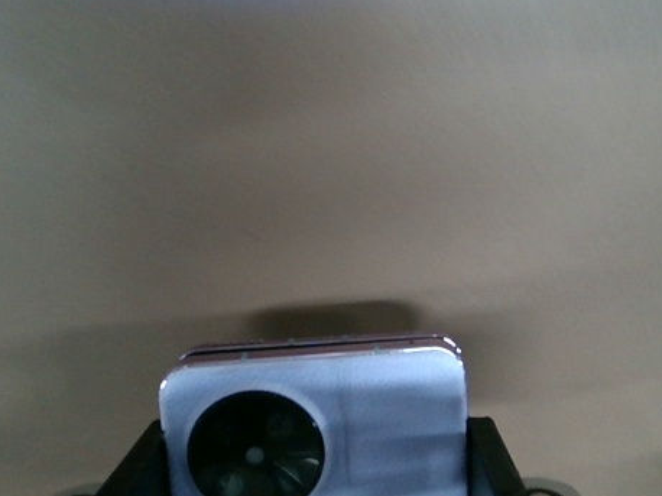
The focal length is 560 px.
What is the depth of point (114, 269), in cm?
15.0
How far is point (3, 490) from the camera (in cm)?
17.7
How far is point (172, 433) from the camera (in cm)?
13.4
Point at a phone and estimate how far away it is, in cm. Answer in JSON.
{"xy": [317, 451], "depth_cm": 13.3}
